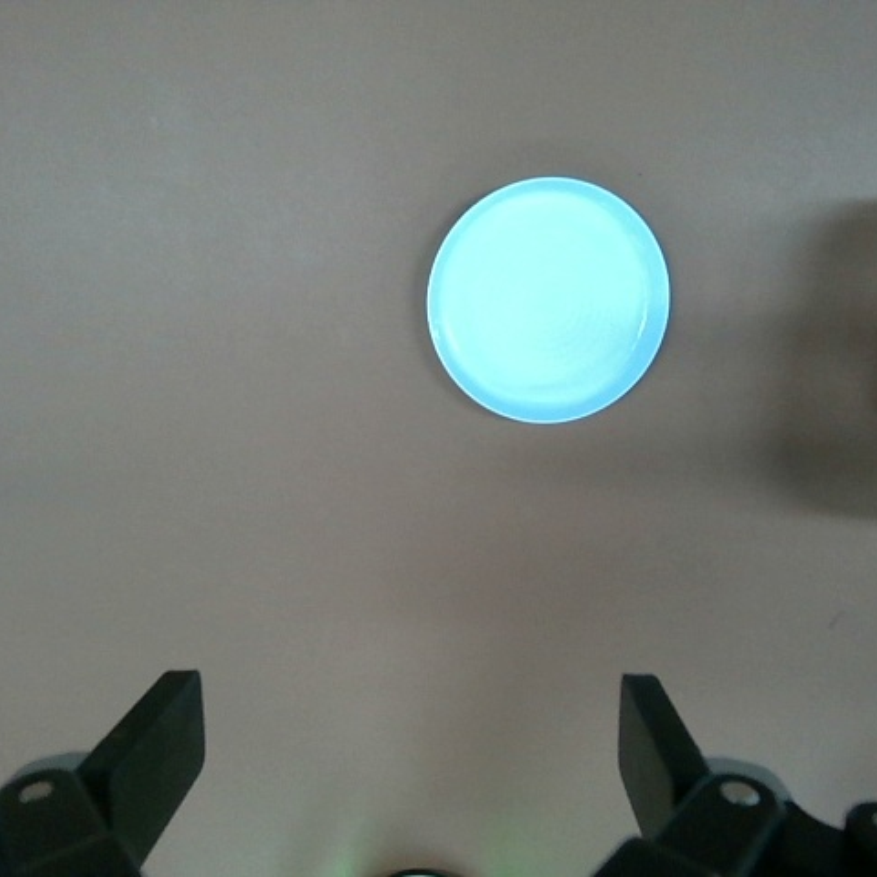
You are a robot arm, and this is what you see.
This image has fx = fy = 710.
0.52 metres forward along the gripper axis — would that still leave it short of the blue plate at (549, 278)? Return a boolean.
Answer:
false
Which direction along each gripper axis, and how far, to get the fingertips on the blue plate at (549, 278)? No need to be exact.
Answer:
Move the gripper 8 centimetres right, 16 centimetres up and 41 centimetres forward.
